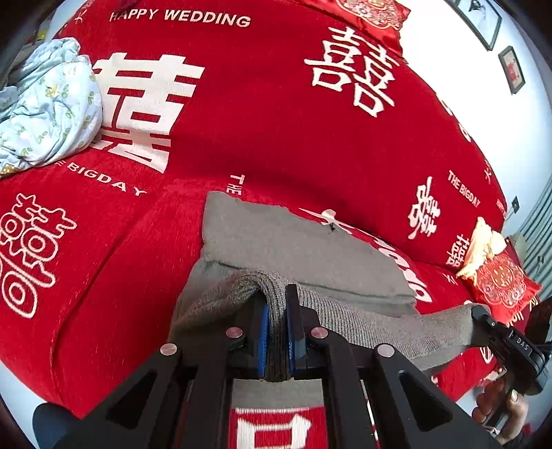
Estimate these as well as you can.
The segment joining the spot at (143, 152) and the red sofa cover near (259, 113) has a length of 0.299 m.
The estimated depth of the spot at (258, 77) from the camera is 0.386 m.
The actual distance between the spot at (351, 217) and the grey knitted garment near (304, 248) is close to 0.250 m.
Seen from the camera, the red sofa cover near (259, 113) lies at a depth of 0.404 m.
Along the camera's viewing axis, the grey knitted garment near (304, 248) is 0.363 m out.
